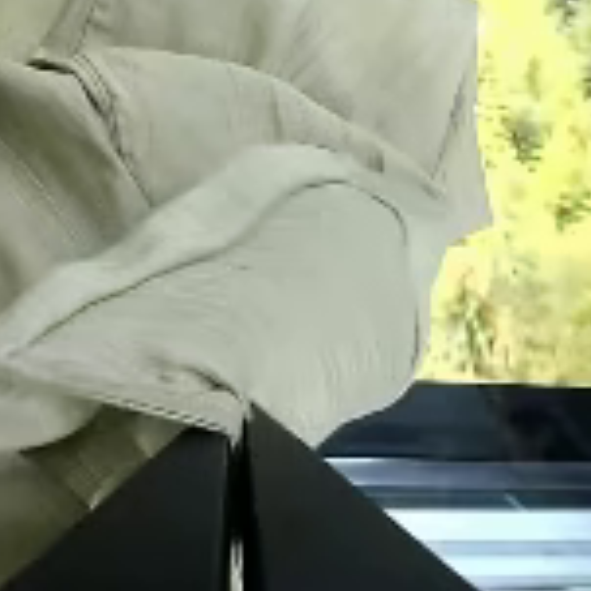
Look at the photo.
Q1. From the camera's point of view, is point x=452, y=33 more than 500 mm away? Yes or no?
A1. No.

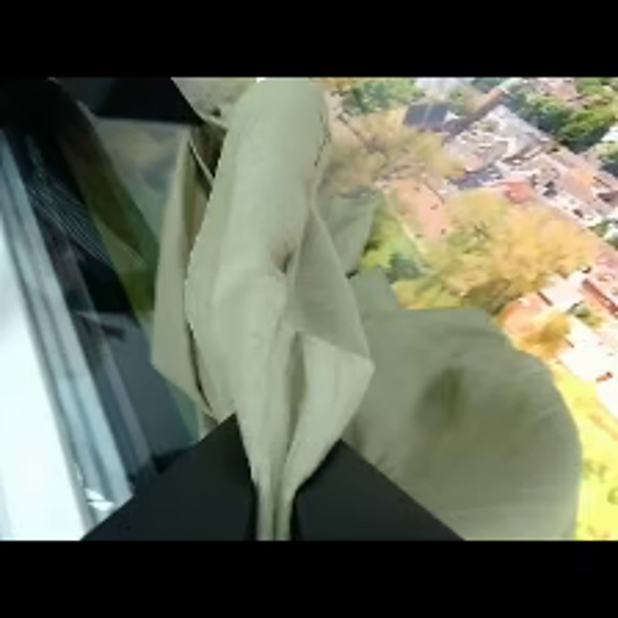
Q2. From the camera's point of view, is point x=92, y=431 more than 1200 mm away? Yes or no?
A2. No.

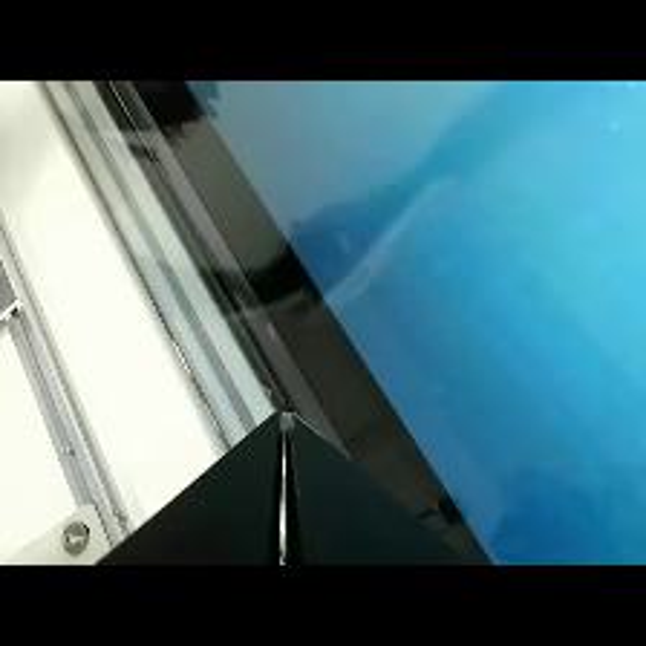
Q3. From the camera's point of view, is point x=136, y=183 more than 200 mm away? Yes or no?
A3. Yes.

